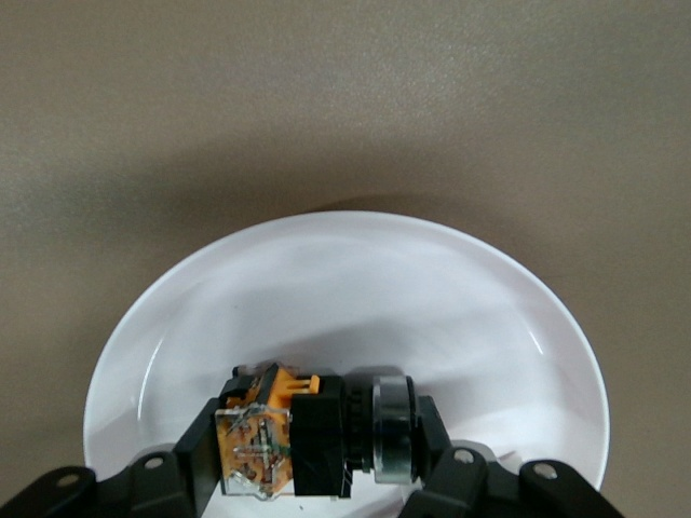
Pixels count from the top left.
Query: what depth is the orange switch at (308, 438) at
Answer in a sentence.
Result: The z-distance from the camera to the orange switch at (308, 438) is 13.3 cm.
Query: Camera-to-spot at (574, 213) range? Answer in a sentence.
Result: The spot at (574, 213) appears at a camera distance of 14.7 cm.
Query: Say the depth of the spot at (543, 390). Answer in a sentence.
Result: From the lens, the spot at (543, 390) is about 16.0 cm away.
Query: Depth of the spot at (524, 188) from the viewer? Answer in a sentence.
Result: Seen from the camera, the spot at (524, 188) lies at a depth of 14.4 cm.
Query: The spot at (580, 467) is how far from the camera? Answer in a sentence.
Result: Seen from the camera, the spot at (580, 467) lies at a depth of 16.1 cm.
